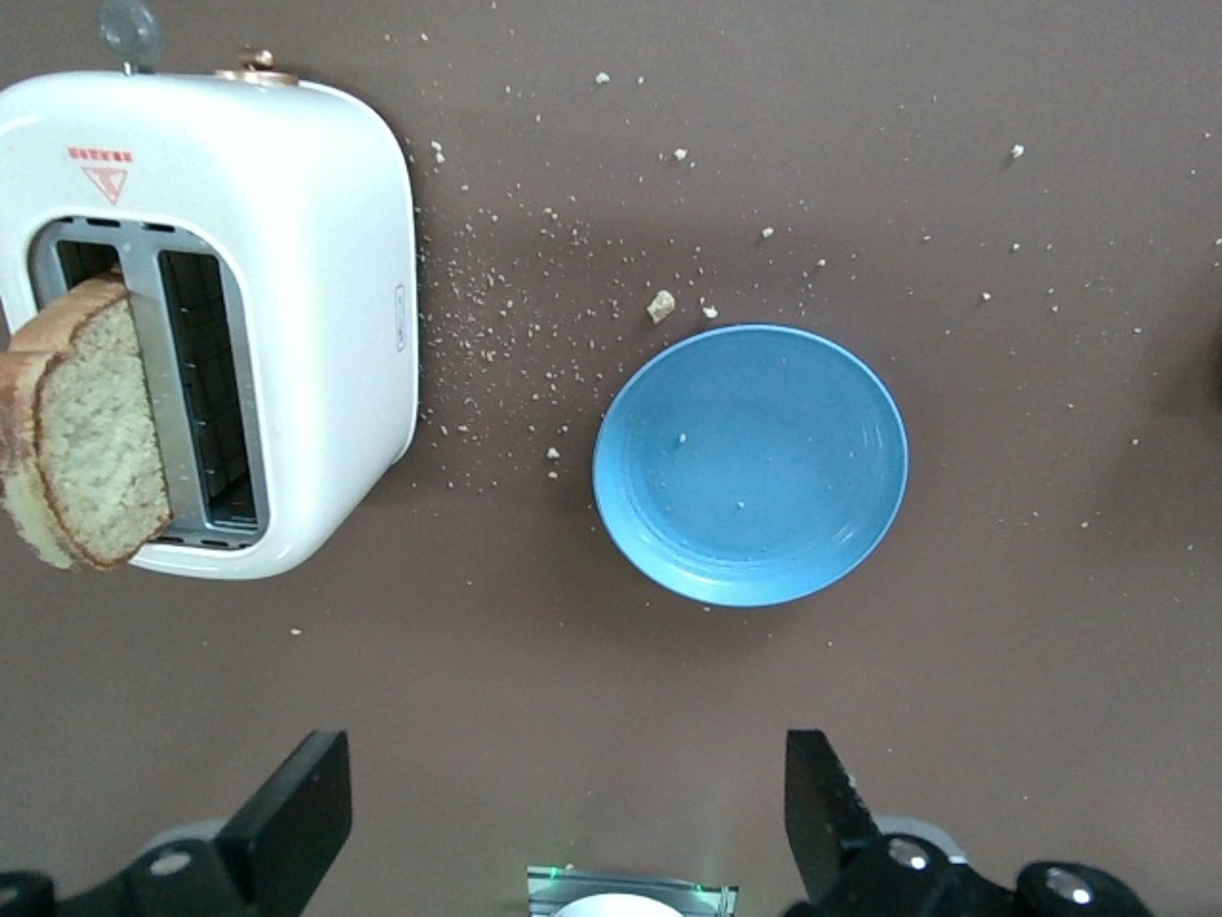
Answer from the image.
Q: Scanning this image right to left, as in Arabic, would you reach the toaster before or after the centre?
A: After
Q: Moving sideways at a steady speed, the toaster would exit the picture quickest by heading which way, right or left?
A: Left
